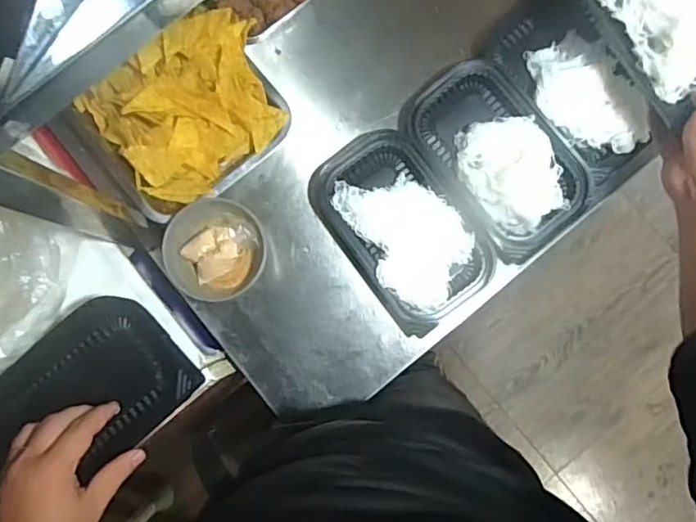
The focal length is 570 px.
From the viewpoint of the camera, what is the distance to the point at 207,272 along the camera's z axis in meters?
0.653

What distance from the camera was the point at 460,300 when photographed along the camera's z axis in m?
0.665

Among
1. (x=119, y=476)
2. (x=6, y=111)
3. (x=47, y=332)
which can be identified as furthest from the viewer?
(x=47, y=332)

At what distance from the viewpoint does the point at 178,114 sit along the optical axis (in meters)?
0.641

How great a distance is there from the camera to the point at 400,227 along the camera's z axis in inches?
26.28

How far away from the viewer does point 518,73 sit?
27.67 inches

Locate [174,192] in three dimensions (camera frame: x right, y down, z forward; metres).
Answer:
(-0.203, -0.080, 0.670)

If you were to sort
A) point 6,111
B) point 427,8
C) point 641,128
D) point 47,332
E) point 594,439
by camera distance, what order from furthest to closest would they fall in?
point 594,439
point 427,8
point 641,128
point 47,332
point 6,111

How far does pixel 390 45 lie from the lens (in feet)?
2.356

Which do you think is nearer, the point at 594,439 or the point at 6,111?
the point at 6,111

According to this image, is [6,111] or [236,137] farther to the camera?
[236,137]

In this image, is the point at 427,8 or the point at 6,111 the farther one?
the point at 427,8

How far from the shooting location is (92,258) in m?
0.611

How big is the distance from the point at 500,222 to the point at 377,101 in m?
0.210

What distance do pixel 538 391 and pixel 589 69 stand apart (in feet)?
3.471

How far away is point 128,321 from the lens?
578 millimetres

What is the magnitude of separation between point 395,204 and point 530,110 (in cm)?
19.1

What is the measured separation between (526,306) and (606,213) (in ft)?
1.069

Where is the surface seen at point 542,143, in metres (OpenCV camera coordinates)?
(0.223, -0.135, 0.659)

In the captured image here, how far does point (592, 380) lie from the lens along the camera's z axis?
1492 millimetres

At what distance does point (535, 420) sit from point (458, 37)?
1.135m

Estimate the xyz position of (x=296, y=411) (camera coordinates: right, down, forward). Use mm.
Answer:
(-61, 179, 686)

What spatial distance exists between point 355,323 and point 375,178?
0.175 metres
